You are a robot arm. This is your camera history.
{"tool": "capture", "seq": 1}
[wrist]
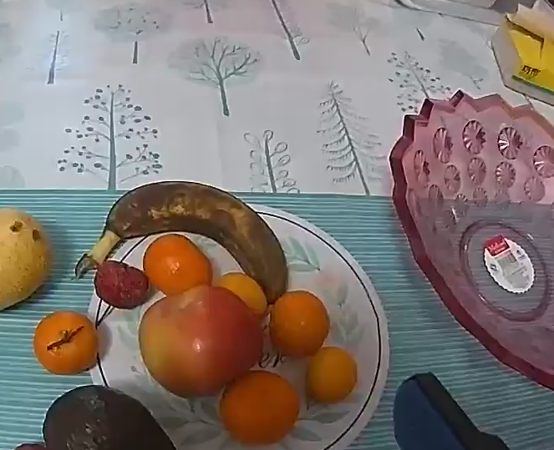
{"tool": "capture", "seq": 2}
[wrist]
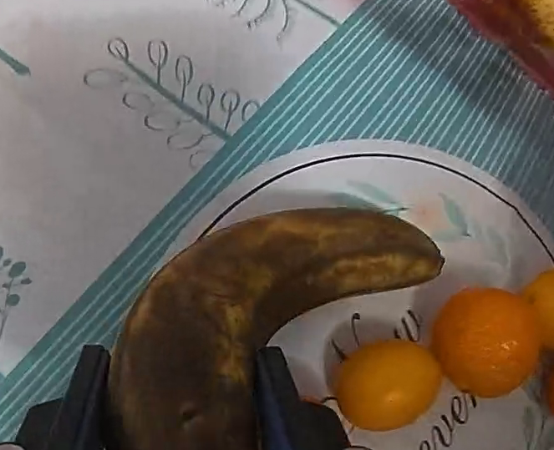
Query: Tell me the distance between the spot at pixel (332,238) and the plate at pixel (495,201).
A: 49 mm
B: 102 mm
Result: B: 102 mm
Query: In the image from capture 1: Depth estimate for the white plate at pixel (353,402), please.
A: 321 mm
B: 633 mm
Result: A: 321 mm
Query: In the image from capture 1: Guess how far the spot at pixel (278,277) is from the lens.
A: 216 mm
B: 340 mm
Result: B: 340 mm
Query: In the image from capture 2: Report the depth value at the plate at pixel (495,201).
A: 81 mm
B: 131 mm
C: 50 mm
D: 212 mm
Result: D: 212 mm
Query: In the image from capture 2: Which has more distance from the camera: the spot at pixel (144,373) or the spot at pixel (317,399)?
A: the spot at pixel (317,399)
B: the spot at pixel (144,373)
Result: A: the spot at pixel (317,399)
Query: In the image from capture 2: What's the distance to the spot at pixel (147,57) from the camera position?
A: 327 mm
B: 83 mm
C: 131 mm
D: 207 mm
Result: D: 207 mm
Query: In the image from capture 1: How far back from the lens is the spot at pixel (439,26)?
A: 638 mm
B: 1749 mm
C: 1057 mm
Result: A: 638 mm
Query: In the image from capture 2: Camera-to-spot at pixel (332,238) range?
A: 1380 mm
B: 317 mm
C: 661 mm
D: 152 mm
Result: D: 152 mm
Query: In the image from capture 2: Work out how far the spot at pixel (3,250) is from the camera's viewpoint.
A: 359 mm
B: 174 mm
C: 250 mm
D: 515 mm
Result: B: 174 mm
